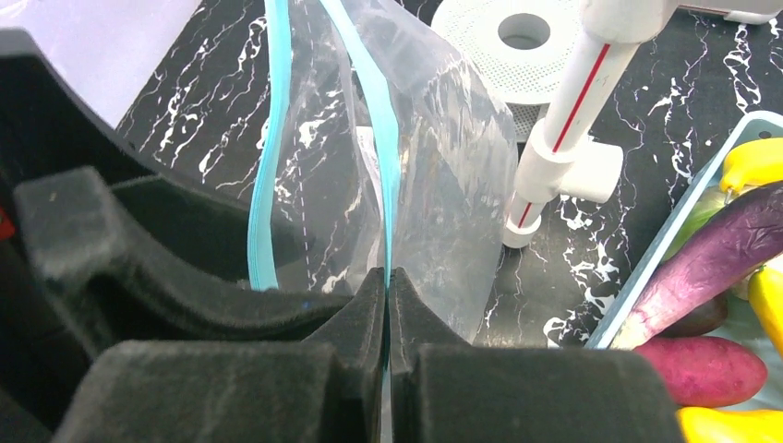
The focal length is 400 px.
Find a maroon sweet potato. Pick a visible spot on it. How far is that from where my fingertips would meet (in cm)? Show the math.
Where the fingertips would meet: pixel (387, 276), depth ≈ 14.9 cm
Maroon sweet potato: pixel (713, 373), depth ≈ 29.1 cm
Ahead = object depth − fingertip depth = 29.1 − 14.9 = 14.2 cm
Right of the fingertips ≈ 23.8 cm
Down from the fingertips ≈ 9.0 cm
Distance = √(ahead² + right² + down²) = √(14.2² + 23.8² + 9.0²) = 29.1 cm
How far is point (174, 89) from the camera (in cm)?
53.5
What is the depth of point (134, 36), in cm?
55.0
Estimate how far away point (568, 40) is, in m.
0.41
